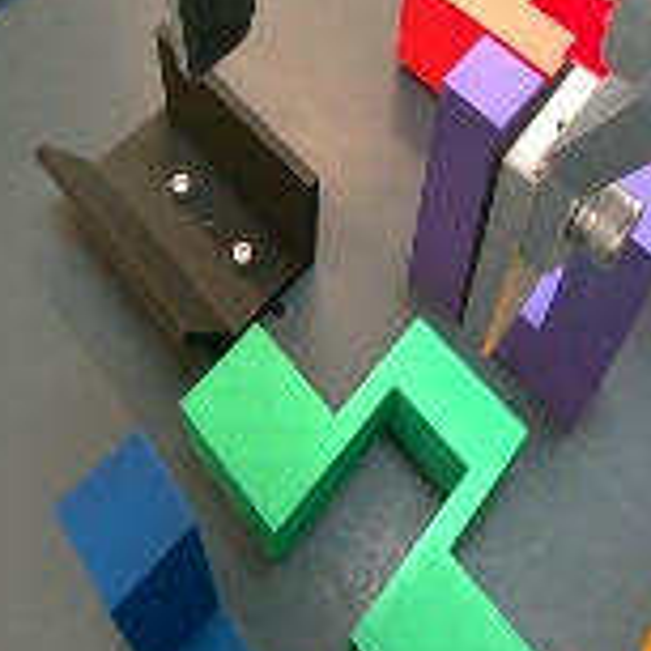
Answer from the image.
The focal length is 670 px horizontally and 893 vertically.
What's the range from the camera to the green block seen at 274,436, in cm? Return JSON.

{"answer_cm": 27.7}

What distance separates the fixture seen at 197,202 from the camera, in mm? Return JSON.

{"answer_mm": 356}

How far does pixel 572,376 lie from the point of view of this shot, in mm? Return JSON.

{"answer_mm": 295}

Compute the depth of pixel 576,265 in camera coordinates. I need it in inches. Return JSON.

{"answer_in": 10.3}

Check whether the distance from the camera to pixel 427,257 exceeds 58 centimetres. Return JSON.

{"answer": false}

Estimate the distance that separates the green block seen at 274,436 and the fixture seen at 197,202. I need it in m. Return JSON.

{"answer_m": 0.126}

